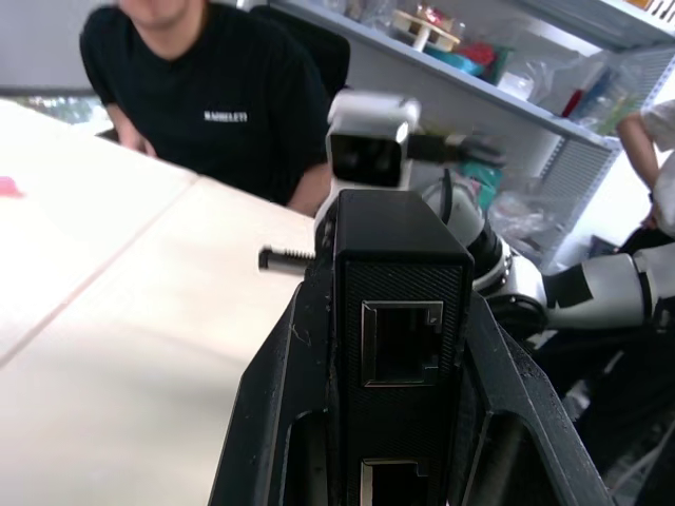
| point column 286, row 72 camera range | 80.6 centimeters. |
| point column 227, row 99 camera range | 80.6 centimeters. |
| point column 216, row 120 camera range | 81.5 centimeters. |
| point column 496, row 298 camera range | 33.0 centimeters. |
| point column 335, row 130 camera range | 20.6 centimeters. |
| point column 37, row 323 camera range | 31.4 centimeters. |
